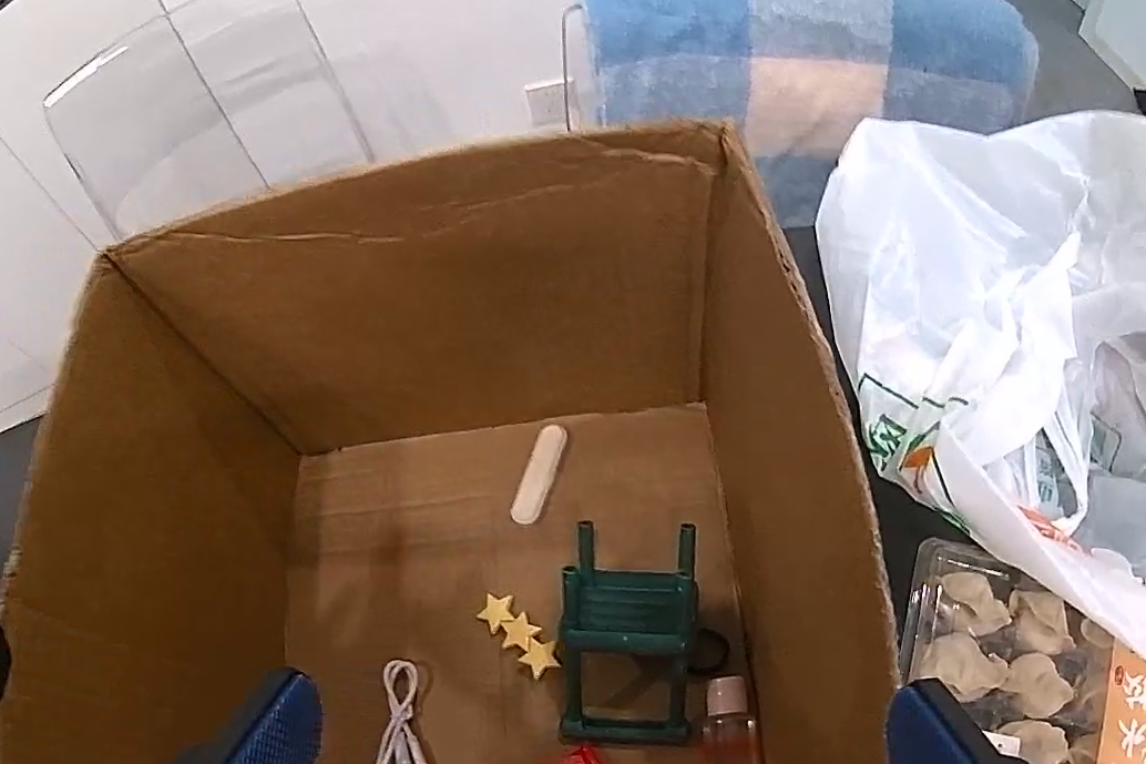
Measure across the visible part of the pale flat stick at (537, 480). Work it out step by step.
Physical size: about 6.2 cm
Edge pixels: (521, 525), (558, 425)
Apparent size = sqrt((558 - 521)^2 + (525 - 425)^2) = 107 px
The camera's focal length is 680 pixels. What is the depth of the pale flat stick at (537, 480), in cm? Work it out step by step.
Distance = focal length * physical size / apparent size = 680 * 6.2 / 107 = 39.4 cm
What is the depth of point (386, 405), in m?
0.374
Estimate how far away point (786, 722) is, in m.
0.259
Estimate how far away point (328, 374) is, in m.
0.339
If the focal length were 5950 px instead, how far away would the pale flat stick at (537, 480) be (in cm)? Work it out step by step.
Distance = focal length * physical size / apparent size = 5950 * 6.2 / 107 = 344.8 cm
